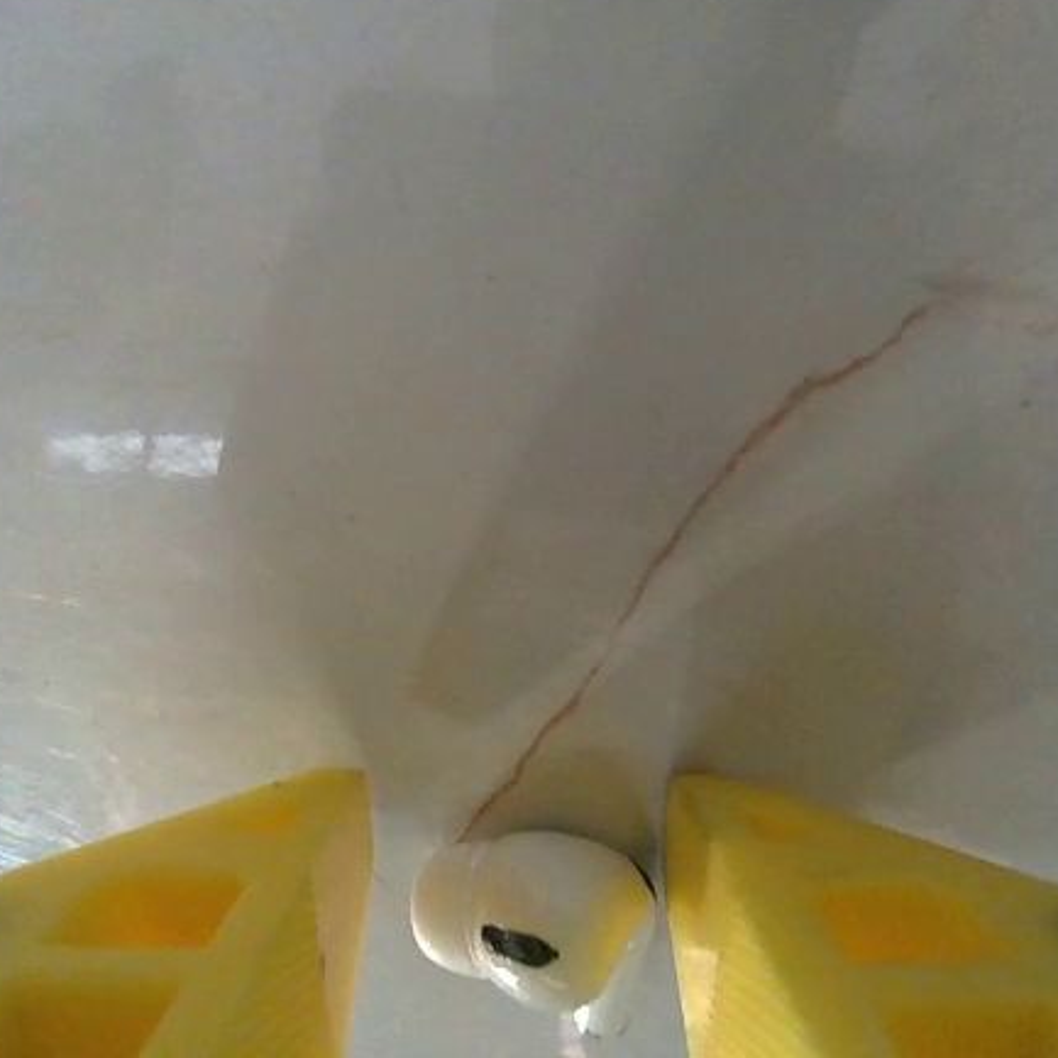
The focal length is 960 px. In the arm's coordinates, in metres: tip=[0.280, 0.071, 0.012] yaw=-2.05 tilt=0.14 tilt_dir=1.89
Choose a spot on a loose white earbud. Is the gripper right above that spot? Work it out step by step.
Loose white earbud: at (533, 919)
Where the gripper would land: (519, 814)
Offset right in the picture ≈ 0.003 m
Offset up in the picture ≈ -0.001 m
Picture right, in the arm's axes = (cos(yaw), sin(yaw)) = (cos(-2.05), sin(-2.05)) = (-0.461, -0.887)
Picture up, in the arm's axes = (-sin(yaw), cos(yaw)) = (0.887, -0.461)
Move = offset right × picture right + offset up × picture up = 0.003 × (-0.461, -0.887) + (-0.001) × (0.887, -0.461) = (-0.002, -0.002) m
Goal = tip + move = (0.280, 0.071) + (-0.002, -0.002) = (0.278, 0.069) m
Distance to move = √((-0.002)² + (-0.002)²) = 0.003 m
Lined up (within 0.02 m)? 0.003 < 0.02, so yes
